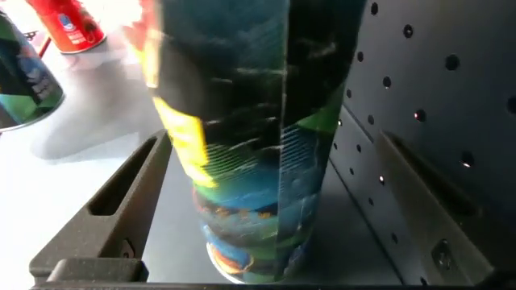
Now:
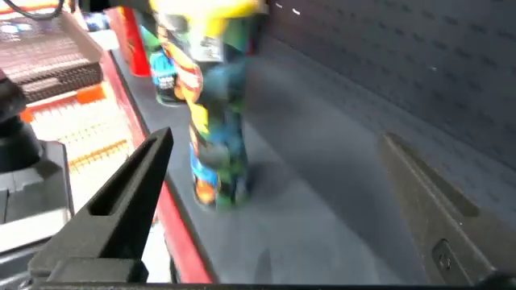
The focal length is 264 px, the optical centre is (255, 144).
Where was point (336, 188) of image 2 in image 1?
out of view
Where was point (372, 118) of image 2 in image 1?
[380, 217]
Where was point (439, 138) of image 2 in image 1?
out of view
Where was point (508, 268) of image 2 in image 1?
on the gripper
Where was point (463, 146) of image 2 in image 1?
out of view
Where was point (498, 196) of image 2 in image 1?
out of view
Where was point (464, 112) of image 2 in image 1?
out of view
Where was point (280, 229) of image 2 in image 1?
out of view
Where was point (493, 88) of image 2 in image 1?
out of view
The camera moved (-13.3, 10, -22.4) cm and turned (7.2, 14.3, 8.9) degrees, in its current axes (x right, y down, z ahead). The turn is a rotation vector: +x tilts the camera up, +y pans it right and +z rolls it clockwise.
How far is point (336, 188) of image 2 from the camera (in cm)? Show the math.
Same point in image 1: out of view, so can't triangulate
Estimated depth ≈ 33.1 cm
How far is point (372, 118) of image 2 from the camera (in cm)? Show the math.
Same point in image 1: (380, 217)
Lens distortion: small
With the camera's turn undone = (380, 217) rotated by (-7.2, -14.3, -8.9) degrees = (321, 231)
Disparity in y = 231 - 118 = 113 px
Pixels from centre = 231 - 144 = 87 px
Depth = (focal length · move down - pixels from centre · move ahead) / disparity = (264 · 10 - 87 · (-22.4)) / 113 = (2640 - (-1948.8)) / 113 = 4588.8 / 113 = 40.6 cm
